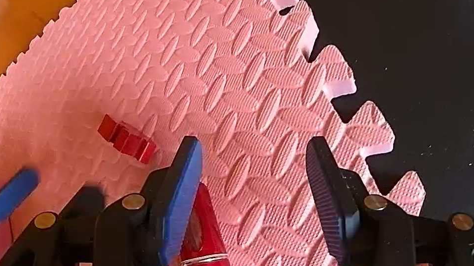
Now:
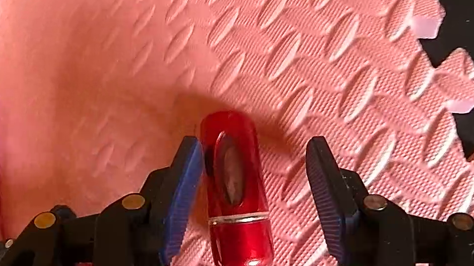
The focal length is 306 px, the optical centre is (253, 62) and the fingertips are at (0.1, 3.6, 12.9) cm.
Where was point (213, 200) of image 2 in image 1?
[182, 249]
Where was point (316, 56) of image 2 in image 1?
[250, 129]
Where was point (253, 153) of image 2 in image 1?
[209, 213]
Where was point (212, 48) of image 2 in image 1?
[173, 133]
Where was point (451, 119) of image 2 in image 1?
[364, 162]
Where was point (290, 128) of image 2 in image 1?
[236, 189]
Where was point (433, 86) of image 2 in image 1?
[345, 138]
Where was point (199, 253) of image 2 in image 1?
out of view
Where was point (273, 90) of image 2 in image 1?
[220, 161]
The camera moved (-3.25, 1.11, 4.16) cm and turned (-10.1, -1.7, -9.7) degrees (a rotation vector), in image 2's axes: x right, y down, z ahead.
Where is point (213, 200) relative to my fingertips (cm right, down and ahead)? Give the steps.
In image 1: (182, 249)
Lens distortion: too large to triangulate
Depth by eye ≈ 11.6 cm
Right of the camera ≈ -1.6 cm
Down from the camera ≈ 5.7 cm
From the fingertips = (right, down, depth) - fingertips = (-1.6, 5.7, 11.6) - (0.1, 3.6, 12.9) = (-1.7, 2.1, -1.3) cm
Between the fingers? maybe
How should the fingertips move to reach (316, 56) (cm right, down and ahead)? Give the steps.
In image 1: (250, 129)
Lens distortion: small
Without the rotation = (250, 129) rotated by (10.1, 1.7, 9.7) degrees = (253, 74)
Parallax in x = 253 - 316 = -63 px
Pixels from centre = 253 - 253 = 0 px
Depth = (focal length · move right - pixels from centre · move ahead) / parallax = (306 · (-3.25) - 0 · 4.16) / (-63) = (-994.5 - 0) / (-63) = -994.5 / (-63) = 15.8 cm
Right of the camera = (x - centre x) · depth / focal length = (316 - 253) · 15.8 / 306 = 3.3 cm
Down from the camera = (y - centre y) · depth / focal length = (56 - 62) · 15.8 / 306 = -0.3 cm
From the fingertips = (right, down, depth) - fingertips = (3.3, -0.3, 15.8) - (0.1, 3.6, 12.9) = (3.2, -3.9, 2.9) cm
Between the fingers? no
